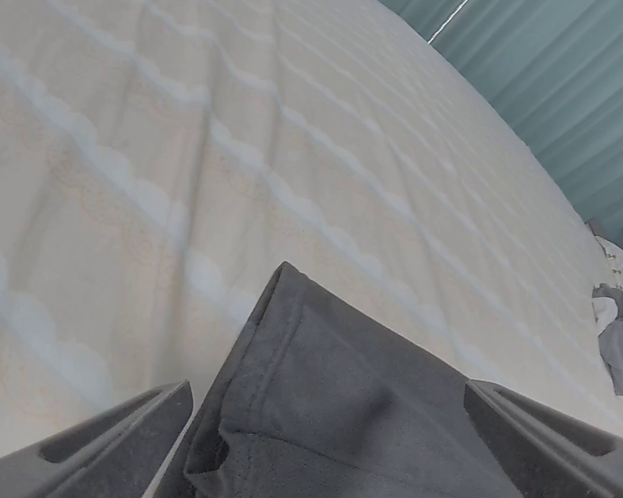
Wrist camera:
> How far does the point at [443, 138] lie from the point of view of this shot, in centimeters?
40.6 centimeters
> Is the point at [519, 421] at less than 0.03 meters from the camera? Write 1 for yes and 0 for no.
0
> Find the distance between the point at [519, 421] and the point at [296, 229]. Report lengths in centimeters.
14.7 centimeters
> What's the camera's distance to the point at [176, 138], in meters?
0.165 meters
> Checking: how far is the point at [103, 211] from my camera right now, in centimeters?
12.5 centimeters
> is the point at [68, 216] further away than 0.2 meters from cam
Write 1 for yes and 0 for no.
0
